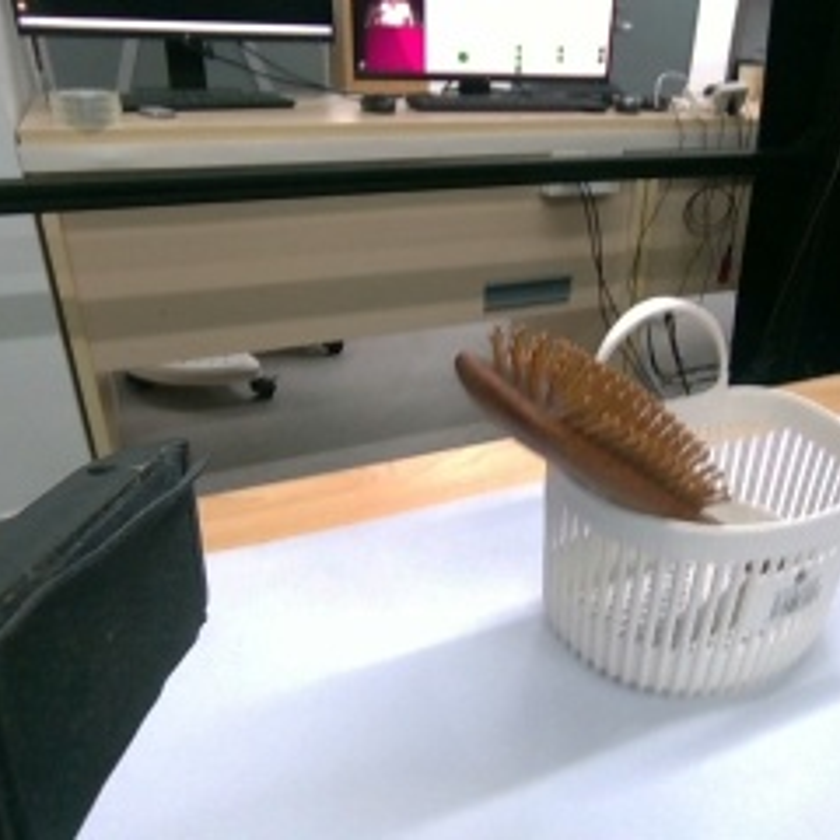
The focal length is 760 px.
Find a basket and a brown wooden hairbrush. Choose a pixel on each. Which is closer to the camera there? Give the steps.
Basket: pixel (687, 603), depth: about 31.7 cm
Brown wooden hairbrush: pixel (575, 411), depth: about 27.6 cm
Compare the depths: 27.6 < 31.7
Closer to the camera: brown wooden hairbrush
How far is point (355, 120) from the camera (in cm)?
136.9
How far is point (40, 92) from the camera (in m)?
1.58
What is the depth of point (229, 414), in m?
1.88
